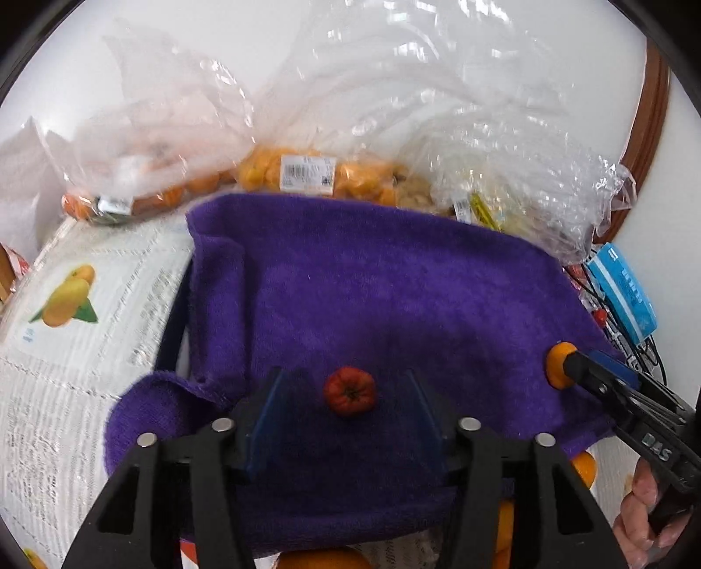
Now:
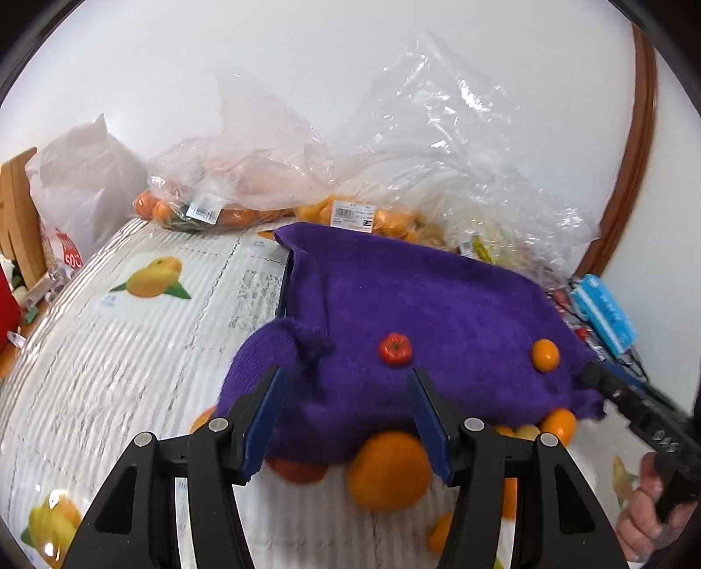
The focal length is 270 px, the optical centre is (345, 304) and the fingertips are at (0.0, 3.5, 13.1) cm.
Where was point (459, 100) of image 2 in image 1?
out of view
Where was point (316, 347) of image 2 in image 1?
[217, 398]
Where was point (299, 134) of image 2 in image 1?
[207, 80]
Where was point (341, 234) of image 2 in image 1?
[286, 202]
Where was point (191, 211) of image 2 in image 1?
[103, 203]
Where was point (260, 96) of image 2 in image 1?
[159, 47]
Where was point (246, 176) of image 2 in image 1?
[153, 148]
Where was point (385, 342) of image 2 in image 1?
[336, 379]
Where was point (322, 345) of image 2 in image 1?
[236, 388]
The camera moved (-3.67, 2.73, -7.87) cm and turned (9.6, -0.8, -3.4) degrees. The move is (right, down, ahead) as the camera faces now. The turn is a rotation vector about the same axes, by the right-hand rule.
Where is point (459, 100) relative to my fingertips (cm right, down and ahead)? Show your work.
Match in image 1: out of view, so can't triangulate
Estimated depth ≈ 15.9 cm
Right of the camera ≈ 9.3 cm
Down from the camera ≈ -16.8 cm
Offset = (right, down, depth) − fingertips = (9.3, -16.8, 15.9) − (0.0, 3.5, 13.1) = (9.3, -20.3, 2.8) cm
Between the fingers? no
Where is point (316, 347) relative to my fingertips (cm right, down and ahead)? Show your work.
Match in image 1: (217, 398)
Lens distortion: too large to triangulate
Estimated depth ≈ 17.8 cm
Right of the camera = (x − centre x) × depth / focal length = (316 − 345) × 17.8 / 270 = -1.9 cm
Down from the camera = (y − centre y) × depth / focal length = (347 − 304) × 17.8 / 270 = 2.8 cm
Offset = (right, down, depth) − fingertips = (-1.9, 2.8, 17.8) − (0.0, 3.5, 13.1) = (-1.9, -0.7, 4.7) cm
Between the fingers? no
